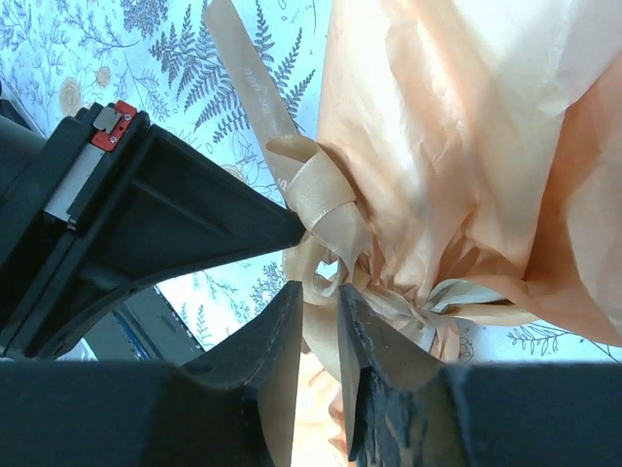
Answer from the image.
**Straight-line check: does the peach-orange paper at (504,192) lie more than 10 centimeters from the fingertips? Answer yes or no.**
no

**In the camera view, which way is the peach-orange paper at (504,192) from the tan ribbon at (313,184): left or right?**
right

